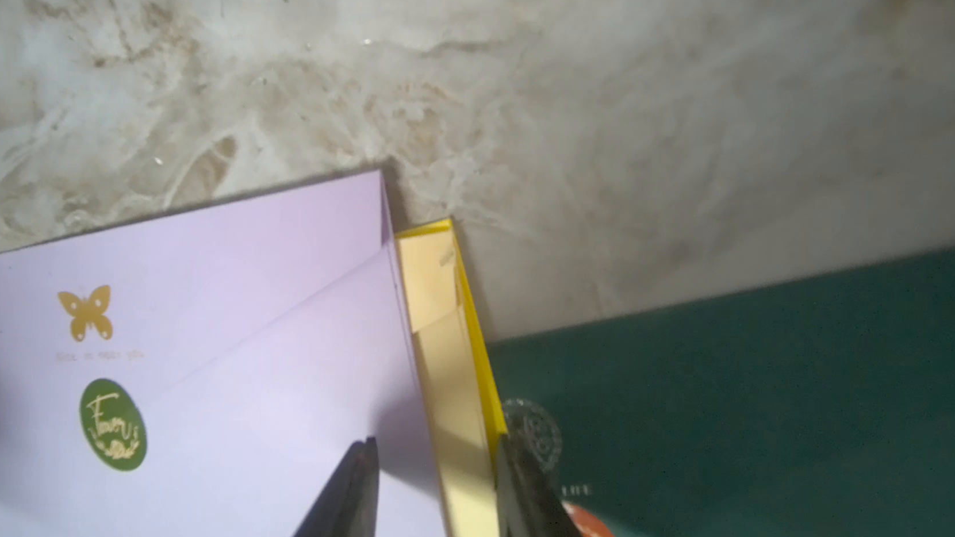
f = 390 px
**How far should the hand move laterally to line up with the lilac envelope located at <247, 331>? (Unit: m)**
0.052 left

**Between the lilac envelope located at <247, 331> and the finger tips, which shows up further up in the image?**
the lilac envelope located at <247, 331>

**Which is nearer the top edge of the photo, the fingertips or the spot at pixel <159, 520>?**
the fingertips

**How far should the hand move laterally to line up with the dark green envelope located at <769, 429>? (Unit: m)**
0.069 right

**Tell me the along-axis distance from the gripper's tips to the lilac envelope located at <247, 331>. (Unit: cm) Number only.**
2.0

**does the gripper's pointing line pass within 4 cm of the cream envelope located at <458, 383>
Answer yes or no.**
yes

